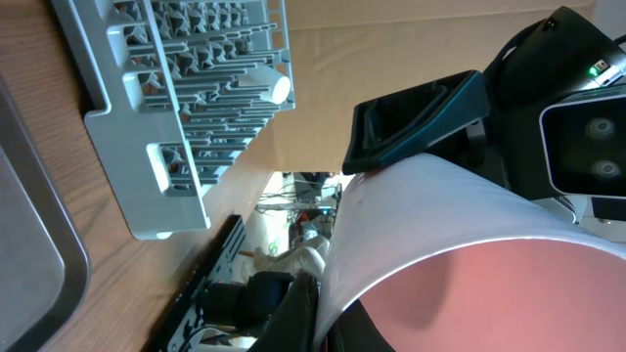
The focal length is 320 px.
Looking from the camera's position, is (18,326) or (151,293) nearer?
(18,326)

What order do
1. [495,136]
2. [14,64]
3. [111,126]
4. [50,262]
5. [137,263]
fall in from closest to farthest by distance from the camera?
[495,136], [14,64], [50,262], [111,126], [137,263]

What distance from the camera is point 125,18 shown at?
10.60 inches

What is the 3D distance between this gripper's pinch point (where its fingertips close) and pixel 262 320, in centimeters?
39.4

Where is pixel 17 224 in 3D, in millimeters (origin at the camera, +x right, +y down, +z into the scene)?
(-241, 38, 254)

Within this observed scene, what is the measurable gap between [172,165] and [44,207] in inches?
4.55

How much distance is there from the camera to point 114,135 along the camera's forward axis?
31.8 centimetres

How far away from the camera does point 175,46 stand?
335mm

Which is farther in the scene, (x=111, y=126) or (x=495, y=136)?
(x=111, y=126)

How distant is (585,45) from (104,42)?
350 mm

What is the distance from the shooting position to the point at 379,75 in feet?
2.765

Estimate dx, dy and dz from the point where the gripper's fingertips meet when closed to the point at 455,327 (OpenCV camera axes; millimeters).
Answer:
(55, 24, 26)

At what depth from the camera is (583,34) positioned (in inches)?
6.83

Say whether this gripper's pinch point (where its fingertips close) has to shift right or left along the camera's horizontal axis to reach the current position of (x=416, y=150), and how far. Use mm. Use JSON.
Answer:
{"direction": "right", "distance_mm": 44}

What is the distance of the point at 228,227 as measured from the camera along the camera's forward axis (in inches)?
24.86

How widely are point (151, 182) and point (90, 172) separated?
0.058 metres

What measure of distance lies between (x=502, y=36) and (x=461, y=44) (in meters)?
0.091

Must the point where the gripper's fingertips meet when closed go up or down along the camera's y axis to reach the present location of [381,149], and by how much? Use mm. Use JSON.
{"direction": "up", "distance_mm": 46}

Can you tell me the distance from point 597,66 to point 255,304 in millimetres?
440

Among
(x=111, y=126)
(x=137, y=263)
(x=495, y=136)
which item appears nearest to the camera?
(x=495, y=136)

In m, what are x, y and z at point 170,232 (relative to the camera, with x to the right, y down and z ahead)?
(-0.171, 0.065, 0.373)

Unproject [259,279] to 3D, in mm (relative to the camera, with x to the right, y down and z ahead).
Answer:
(-83, 151, 468)

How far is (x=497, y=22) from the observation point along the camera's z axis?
0.735 metres

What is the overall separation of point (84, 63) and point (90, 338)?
0.276 meters

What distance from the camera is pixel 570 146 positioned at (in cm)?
14.3

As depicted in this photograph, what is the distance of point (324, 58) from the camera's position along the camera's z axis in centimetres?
85.5

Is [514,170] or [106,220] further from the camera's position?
[106,220]
